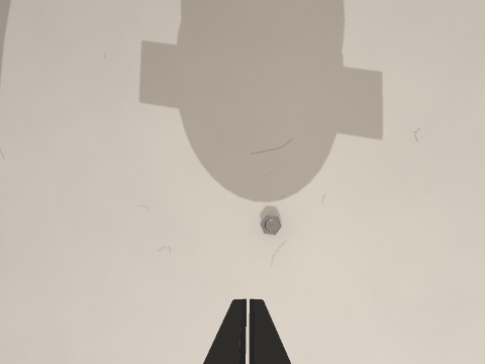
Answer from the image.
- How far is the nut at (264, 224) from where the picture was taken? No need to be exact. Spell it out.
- one hundred seventy-three millimetres
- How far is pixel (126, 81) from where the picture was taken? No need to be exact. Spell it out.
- two hundred seven millimetres
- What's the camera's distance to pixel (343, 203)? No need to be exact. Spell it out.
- one hundred seventy-two millimetres
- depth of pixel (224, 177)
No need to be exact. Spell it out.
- one hundred eighty-six millimetres
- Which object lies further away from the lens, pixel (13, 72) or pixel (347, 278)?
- pixel (13, 72)
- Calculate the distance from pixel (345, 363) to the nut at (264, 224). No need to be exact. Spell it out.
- seventy-nine millimetres
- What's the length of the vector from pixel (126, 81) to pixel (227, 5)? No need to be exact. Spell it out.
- seventy-seven millimetres
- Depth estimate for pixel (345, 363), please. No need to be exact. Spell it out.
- one hundred sixty millimetres
